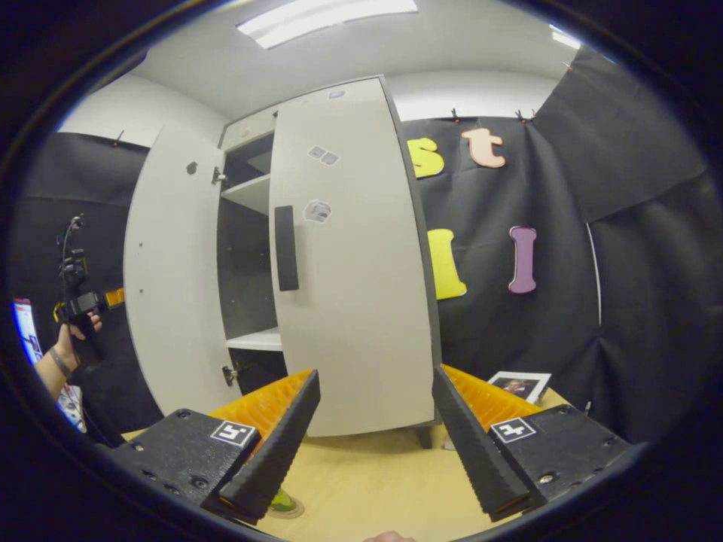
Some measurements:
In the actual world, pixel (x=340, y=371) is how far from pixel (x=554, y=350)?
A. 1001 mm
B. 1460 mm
A

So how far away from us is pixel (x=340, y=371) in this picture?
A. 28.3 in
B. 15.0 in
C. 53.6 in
B

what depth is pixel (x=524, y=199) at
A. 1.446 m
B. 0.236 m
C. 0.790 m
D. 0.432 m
C

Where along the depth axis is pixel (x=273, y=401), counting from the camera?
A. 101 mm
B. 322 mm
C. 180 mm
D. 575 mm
A

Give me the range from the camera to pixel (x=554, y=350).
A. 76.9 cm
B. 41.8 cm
A

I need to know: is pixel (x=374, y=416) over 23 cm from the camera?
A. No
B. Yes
B

